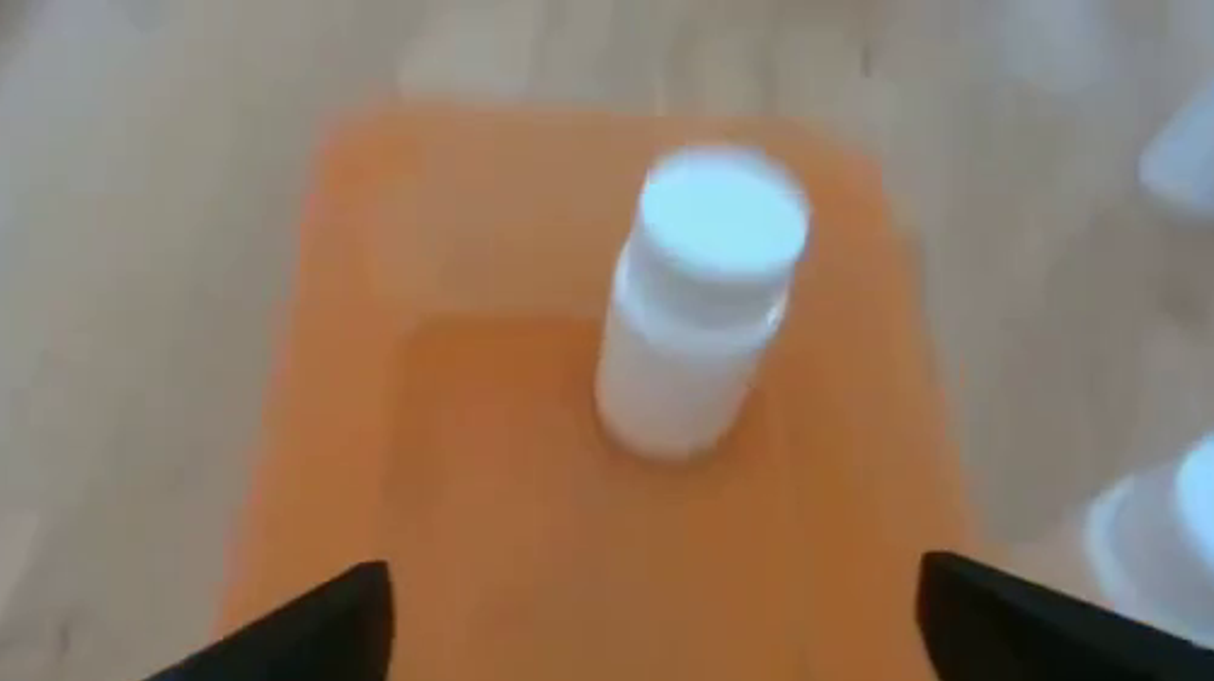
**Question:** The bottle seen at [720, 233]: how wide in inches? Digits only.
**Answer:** 1.5

